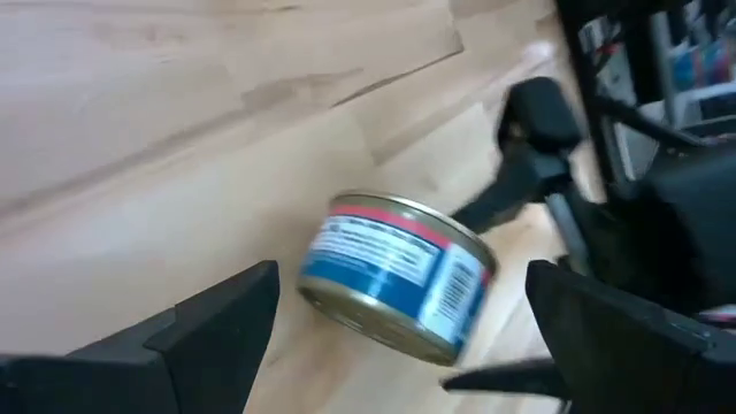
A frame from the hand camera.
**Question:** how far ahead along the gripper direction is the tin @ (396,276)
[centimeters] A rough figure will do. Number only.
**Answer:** 2

